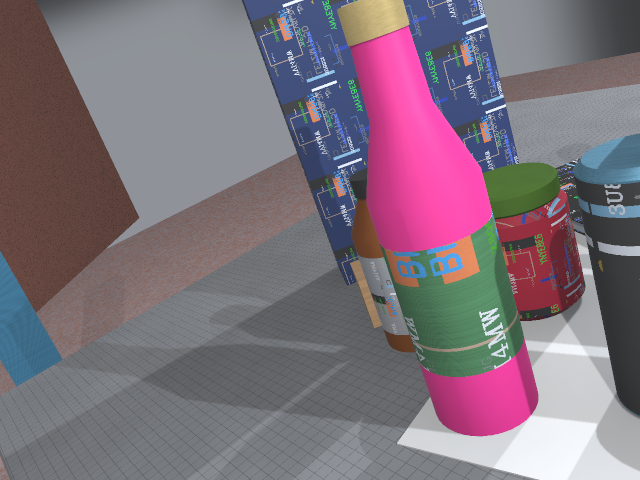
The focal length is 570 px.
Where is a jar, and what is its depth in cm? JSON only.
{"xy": [536, 238], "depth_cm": 36.5}
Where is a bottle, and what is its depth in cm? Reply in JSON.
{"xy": [437, 234], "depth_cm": 27.0}
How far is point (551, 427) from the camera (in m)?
0.301
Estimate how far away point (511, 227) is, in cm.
36.4
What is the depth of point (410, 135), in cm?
26.5
